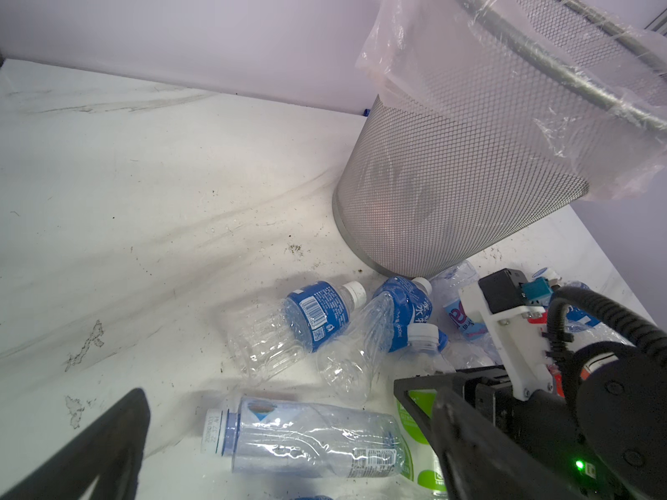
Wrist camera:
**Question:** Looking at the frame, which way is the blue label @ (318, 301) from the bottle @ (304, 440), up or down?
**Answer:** Up.

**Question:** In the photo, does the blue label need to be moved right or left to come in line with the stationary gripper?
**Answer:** Left.

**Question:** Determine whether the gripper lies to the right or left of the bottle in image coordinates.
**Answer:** Left.

